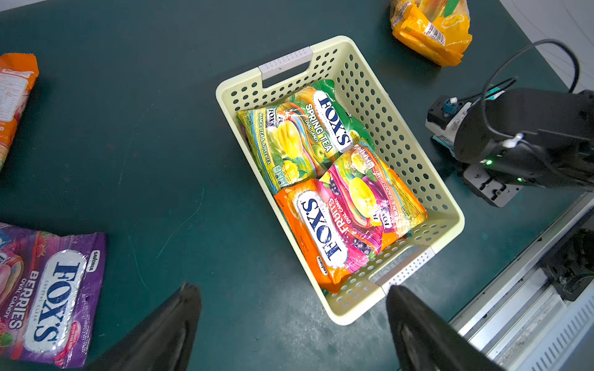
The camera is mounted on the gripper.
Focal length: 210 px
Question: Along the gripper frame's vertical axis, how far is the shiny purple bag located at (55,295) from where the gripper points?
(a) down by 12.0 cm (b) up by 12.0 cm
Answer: (a)

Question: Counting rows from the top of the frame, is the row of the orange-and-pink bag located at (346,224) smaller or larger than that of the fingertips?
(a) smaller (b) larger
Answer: (a)

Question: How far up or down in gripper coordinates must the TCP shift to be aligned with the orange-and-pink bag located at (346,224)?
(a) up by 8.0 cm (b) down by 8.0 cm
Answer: (b)

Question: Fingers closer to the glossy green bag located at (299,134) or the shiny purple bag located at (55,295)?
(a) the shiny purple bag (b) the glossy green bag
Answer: (b)

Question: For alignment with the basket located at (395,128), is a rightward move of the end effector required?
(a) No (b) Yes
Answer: (b)

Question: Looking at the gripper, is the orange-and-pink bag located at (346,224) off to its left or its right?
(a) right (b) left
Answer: (a)

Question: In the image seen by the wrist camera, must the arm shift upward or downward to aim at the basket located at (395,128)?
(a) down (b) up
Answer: (b)

